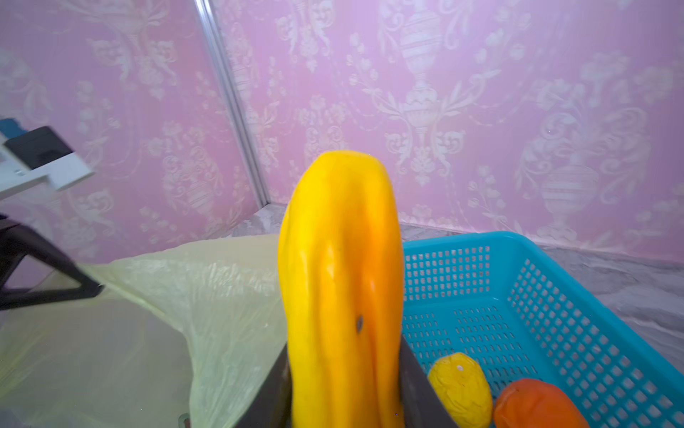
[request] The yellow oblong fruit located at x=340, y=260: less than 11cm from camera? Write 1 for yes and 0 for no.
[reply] 1
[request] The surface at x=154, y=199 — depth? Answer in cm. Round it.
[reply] around 64cm
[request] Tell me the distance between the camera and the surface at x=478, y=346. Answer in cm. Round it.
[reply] around 34cm
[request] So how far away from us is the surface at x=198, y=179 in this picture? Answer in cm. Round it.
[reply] around 73cm
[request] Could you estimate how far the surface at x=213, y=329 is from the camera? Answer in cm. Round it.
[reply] around 21cm
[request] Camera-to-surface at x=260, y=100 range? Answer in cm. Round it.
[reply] around 75cm
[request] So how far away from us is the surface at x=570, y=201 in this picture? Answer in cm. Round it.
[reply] around 47cm
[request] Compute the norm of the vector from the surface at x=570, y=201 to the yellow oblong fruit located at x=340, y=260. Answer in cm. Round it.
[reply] around 59cm
